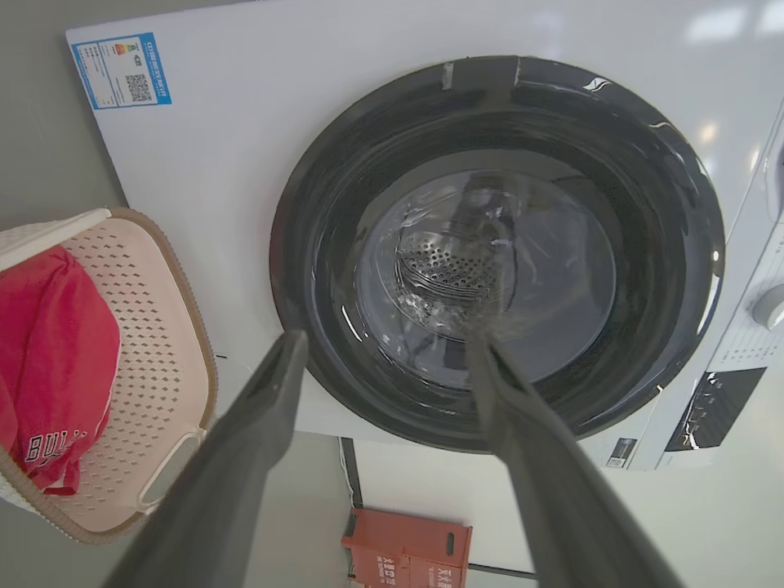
Q: Exceeds 20 centimetres in width: the blue-bordered label?
A: No.
Q: Which object, the laundry basket or the blue-bordered label, has more distance to the camera?
A: The laundry basket.
Q: How distant is the appliance at (380, 131) from the laundry basket at (162, 403)? Round it.
A: About 43 centimetres.
